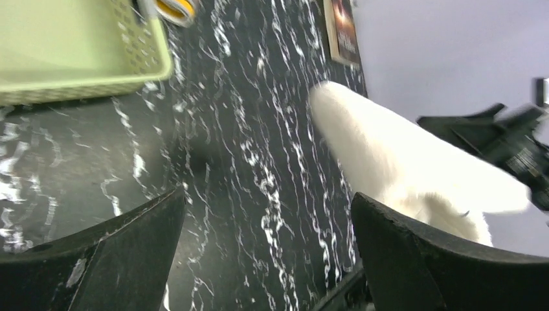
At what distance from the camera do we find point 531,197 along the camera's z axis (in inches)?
14.62

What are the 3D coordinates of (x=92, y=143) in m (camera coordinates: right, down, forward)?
(-0.198, -0.017, 0.311)

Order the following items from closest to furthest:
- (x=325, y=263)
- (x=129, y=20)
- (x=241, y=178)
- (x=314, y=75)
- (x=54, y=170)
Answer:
(x=54, y=170) → (x=129, y=20) → (x=241, y=178) → (x=325, y=263) → (x=314, y=75)

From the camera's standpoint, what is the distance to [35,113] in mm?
278

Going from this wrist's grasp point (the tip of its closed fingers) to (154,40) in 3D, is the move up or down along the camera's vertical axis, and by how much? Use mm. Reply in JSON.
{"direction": "up", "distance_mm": 150}

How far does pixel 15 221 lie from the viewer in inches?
10.17

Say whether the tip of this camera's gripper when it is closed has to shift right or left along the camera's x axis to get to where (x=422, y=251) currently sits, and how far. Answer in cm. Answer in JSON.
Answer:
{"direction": "right", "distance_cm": 4.4}

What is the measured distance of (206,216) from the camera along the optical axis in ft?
1.327

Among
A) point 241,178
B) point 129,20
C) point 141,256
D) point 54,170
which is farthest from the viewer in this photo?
point 241,178

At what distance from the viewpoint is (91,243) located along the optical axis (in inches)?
2.98

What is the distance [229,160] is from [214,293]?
196 millimetres

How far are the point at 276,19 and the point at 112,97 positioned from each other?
1.251 feet

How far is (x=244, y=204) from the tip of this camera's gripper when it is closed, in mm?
316

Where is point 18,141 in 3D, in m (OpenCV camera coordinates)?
(-0.242, -0.016, 0.266)

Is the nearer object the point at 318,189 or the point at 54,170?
the point at 54,170

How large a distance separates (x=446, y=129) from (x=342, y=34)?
1.586 ft

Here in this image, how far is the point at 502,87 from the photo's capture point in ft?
2.254

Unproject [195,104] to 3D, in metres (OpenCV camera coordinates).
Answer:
(-0.109, -0.079, 0.415)

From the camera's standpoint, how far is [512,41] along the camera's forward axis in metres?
0.666

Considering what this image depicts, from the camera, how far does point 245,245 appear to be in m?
0.449

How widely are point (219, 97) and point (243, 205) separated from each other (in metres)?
0.177

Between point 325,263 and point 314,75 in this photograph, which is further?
point 314,75

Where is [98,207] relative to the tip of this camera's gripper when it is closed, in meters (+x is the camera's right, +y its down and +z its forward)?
(-0.188, 0.035, 0.159)

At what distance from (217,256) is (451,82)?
75.6 cm

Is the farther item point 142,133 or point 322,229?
point 322,229

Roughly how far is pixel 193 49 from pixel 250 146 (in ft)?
0.582

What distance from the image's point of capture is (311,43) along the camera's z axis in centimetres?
66.0
